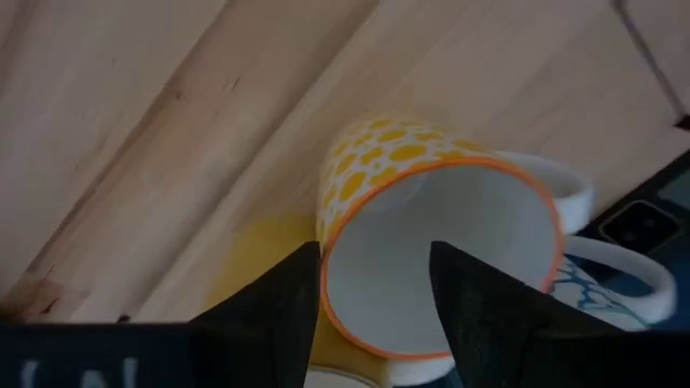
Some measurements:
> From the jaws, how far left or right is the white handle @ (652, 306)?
13.0 centimetres right
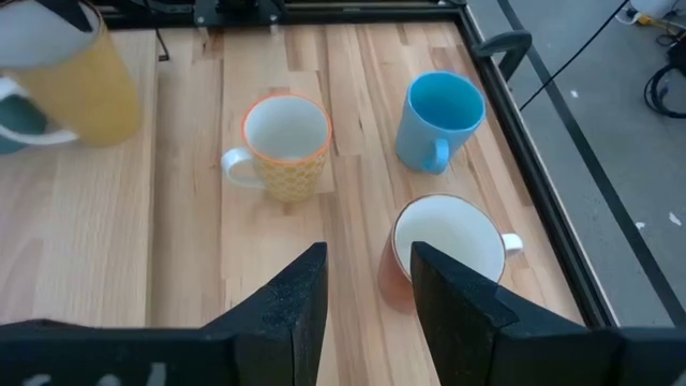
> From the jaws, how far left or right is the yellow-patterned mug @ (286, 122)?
7.2 centimetres left
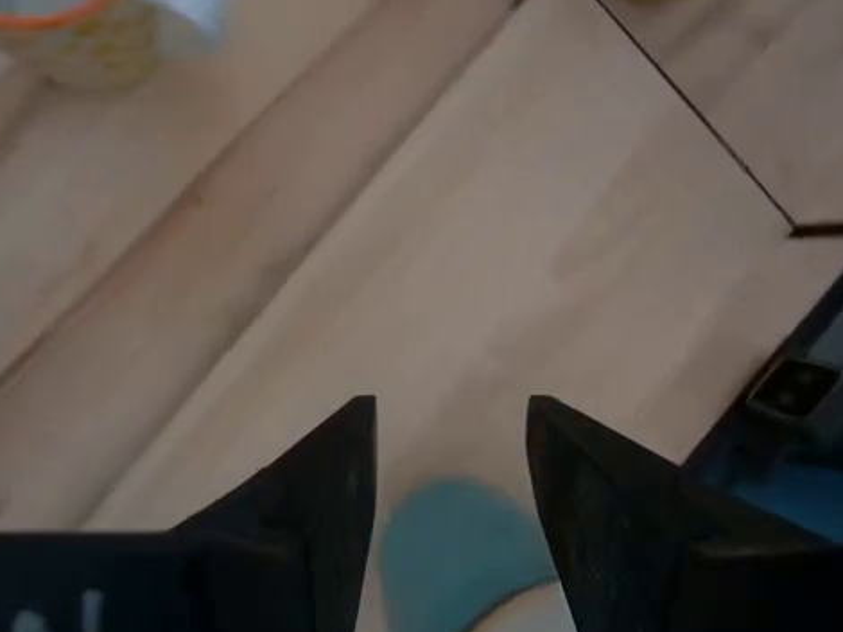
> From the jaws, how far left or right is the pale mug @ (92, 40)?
12.4 centimetres left
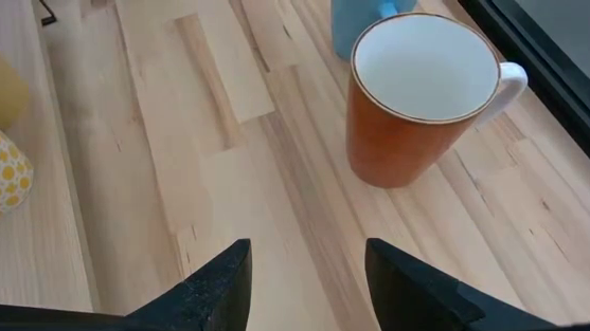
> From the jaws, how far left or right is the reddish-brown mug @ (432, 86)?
8.4 centimetres right
